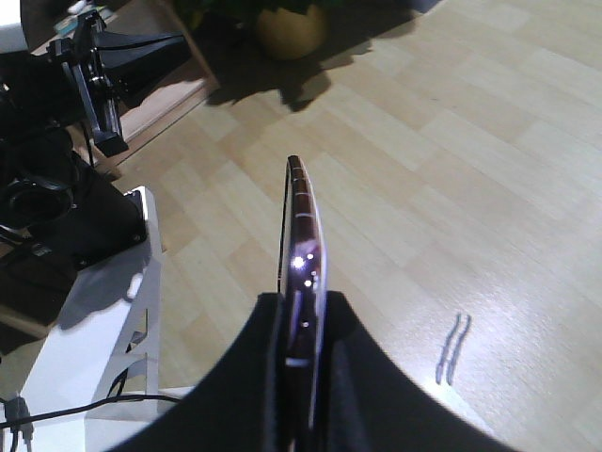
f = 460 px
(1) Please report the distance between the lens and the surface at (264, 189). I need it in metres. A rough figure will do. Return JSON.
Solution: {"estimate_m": 1.6}
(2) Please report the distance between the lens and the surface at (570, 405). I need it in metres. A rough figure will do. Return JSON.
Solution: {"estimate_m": 1.0}
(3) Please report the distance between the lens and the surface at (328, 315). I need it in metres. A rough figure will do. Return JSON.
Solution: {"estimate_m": 0.1}
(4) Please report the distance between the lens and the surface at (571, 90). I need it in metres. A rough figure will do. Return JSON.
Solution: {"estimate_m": 1.4}
